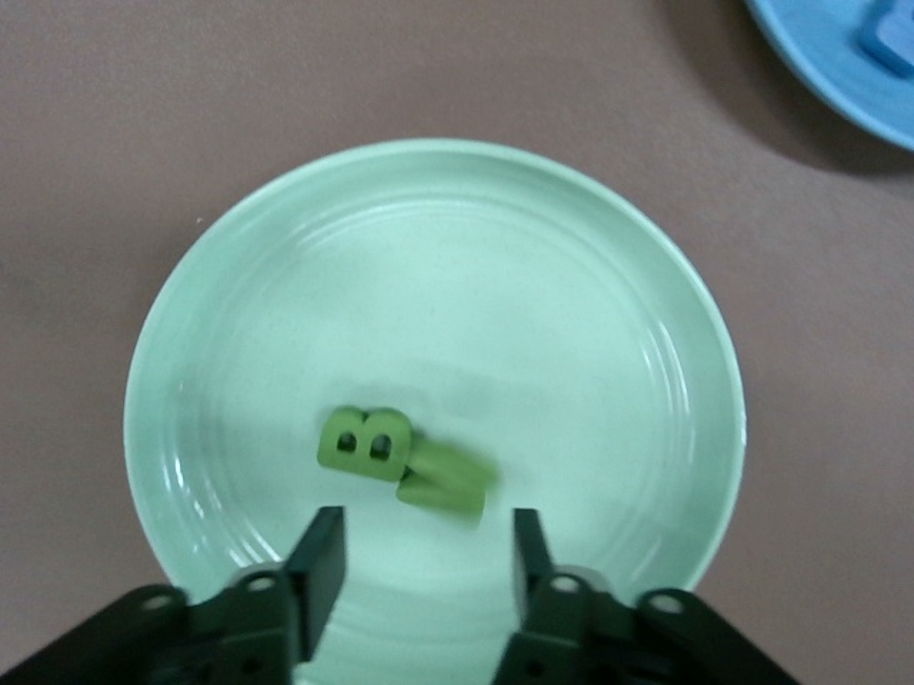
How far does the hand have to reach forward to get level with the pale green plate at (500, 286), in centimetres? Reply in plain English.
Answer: Along where the gripper points, the separation between its tips and the pale green plate at (500, 286) is 2.8 cm.
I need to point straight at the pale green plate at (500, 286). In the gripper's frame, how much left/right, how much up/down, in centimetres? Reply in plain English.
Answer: The in-plane displacement from the gripper axis to the pale green plate at (500, 286) amounts to 2.3 cm right and 8.1 cm up.
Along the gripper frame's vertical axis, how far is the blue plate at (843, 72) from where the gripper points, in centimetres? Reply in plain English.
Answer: The up/down move of the end effector in its own frame that lines it up with the blue plate at (843, 72) is 14.5 cm up.
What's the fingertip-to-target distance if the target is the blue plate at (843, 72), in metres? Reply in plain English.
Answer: Measured at the fingertips, my distance to the blue plate at (843, 72) is 0.193 m.
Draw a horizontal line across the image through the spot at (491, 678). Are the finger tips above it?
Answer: Yes.
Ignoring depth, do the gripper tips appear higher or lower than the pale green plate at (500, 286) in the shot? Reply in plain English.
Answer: In the shot, the gripper tips appear lower than the pale green plate at (500, 286).
